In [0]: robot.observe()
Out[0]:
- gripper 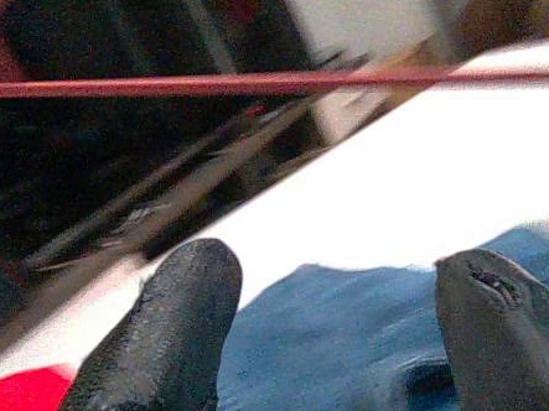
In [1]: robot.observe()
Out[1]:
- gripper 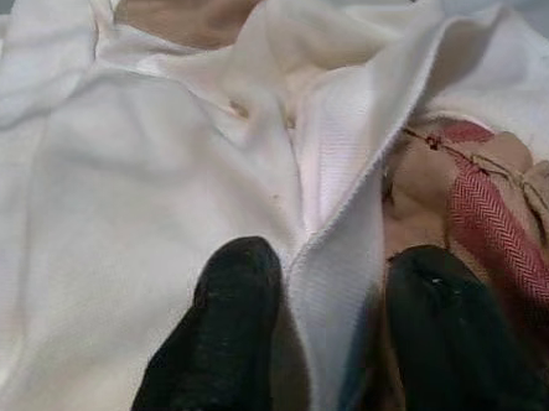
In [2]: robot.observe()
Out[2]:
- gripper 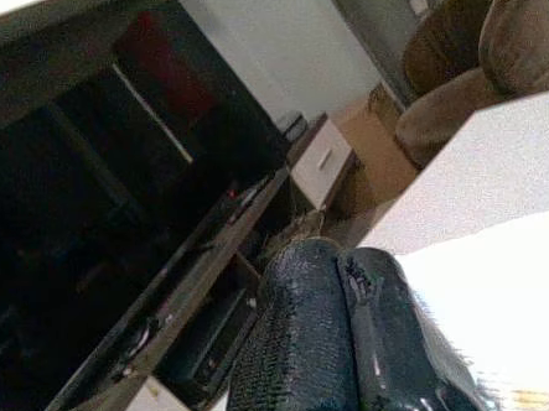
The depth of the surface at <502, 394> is 8.0 cm.
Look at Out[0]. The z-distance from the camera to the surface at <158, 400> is 5.9 cm.
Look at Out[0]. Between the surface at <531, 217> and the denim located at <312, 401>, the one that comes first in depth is the denim located at <312, 401>.
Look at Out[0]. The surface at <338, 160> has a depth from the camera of 75.5 cm.
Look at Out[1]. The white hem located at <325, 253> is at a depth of 9.8 cm.
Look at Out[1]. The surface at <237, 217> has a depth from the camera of 12.4 cm.
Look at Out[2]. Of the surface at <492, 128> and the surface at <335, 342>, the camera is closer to the surface at <335, 342>.
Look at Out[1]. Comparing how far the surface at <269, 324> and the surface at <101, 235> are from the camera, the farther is the surface at <101, 235>.
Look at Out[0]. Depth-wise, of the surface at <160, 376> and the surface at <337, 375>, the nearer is the surface at <160, 376>.
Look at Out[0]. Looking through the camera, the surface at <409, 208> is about 48.1 cm away.
